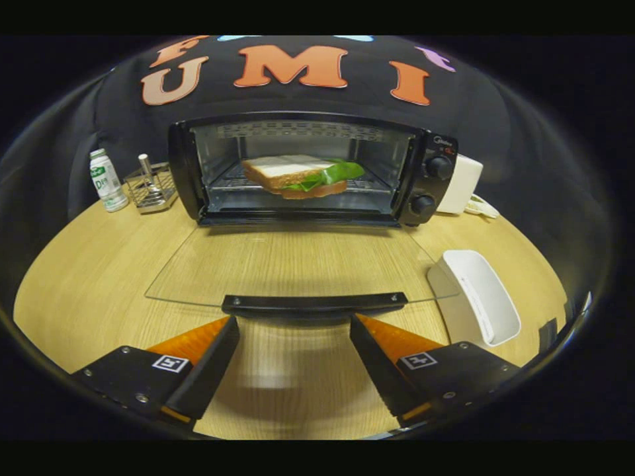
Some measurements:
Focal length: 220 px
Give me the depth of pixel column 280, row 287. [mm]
about 221 millimetres
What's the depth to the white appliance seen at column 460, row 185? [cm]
about 34.3 centimetres
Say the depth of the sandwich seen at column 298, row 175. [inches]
about 9.1 inches
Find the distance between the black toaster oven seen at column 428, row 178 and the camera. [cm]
about 25.3 centimetres
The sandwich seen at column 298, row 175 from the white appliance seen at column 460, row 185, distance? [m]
about 0.325 metres
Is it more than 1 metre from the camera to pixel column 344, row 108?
no
